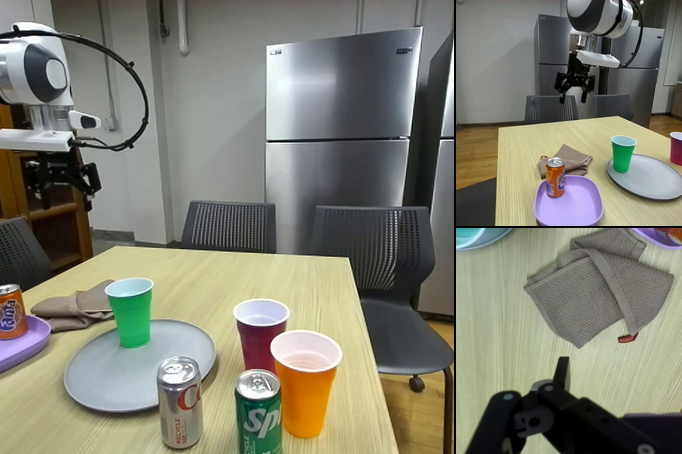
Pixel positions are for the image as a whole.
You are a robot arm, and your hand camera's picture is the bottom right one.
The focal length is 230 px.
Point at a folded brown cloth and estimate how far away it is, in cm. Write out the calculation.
Location: (599, 287)
Endpoints: (553, 332), (639, 258)
Span in the image = sqrt((639 - 553)^2 + (332 - 258)^2) = 113 px
Physical span ≈ 18.9 cm
Distance from the camera = focal length * physical span / span in the image = 230 * 18.9 / 113 = 38.5 cm
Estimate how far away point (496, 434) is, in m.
0.086
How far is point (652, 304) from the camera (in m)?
0.396
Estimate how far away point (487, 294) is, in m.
0.388
